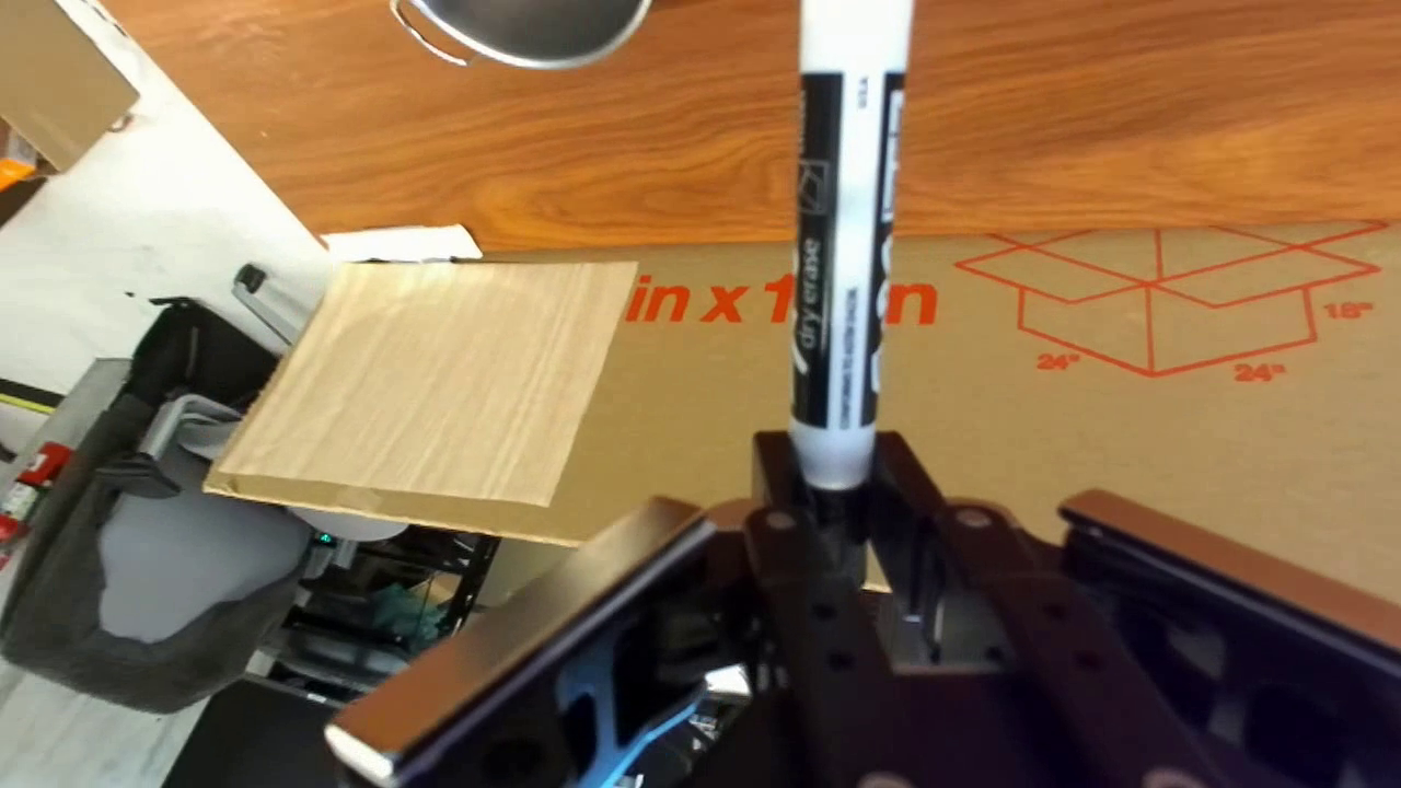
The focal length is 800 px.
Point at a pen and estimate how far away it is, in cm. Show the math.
Location: (842, 252)
Edges: (798, 257), (890, 263)
Span in the image = √((890 − 798)² + (263 − 257)²) = 92 px
True span ≈ 1.6 cm
Depth = focal length × true span ÷ span in the image = 800 × 1.6 ÷ 92 = 13.9 cm
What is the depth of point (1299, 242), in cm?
31.2
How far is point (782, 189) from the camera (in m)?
0.372
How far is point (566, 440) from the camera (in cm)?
38.2
